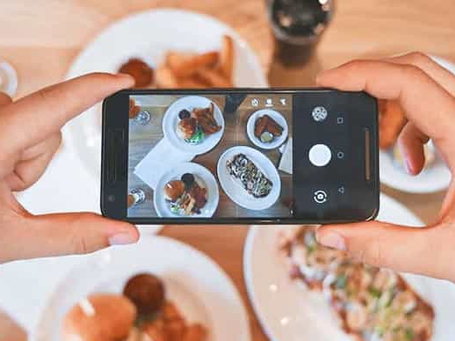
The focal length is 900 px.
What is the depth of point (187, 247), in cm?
60.0
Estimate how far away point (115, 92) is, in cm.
47.4
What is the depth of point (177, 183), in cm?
48.1
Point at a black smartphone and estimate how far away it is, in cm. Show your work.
Location: (241, 157)
Opposite edges: (103, 157), (377, 157)
Size in the image = 377 - 103 = 274 px
Physical size ≈ 14.6 cm
Depth = focal length · physical size / size in the image = 900 · 14.6 / 274 = 48.0 cm
